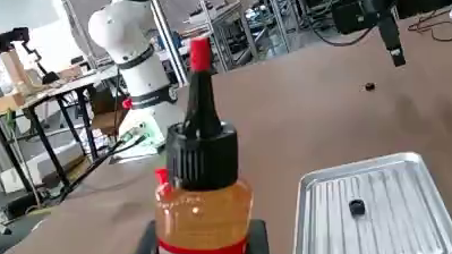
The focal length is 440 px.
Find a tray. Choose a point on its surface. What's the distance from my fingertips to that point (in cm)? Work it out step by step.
Where the fingertips would meet: pixel (209, 238), depth ≈ 15.6 cm
Tray: pixel (404, 230), depth ≈ 54.5 cm
Ahead = object depth - fingertip depth = 54.5 - 15.6 = 38.9 cm
Right of the fingertips ≈ 22.2 cm
Down from the fingertips ≈ 12.8 cm
Straight-line distance = √(ahead² + right² + down²) = √(38.9² + 22.2² + 12.8²) = 46.6 cm
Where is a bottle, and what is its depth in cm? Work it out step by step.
Location: (203, 201)
Edges: (156, 196), (252, 196)
Apparent span = 252 - 156 = 96 px
True span ≈ 2.8 cm
Depth = focal length · true span / apparent span = 440 · 2.8 / 96 = 12.8 cm
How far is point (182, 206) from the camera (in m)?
0.12
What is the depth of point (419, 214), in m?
0.56
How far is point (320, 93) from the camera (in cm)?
116.8
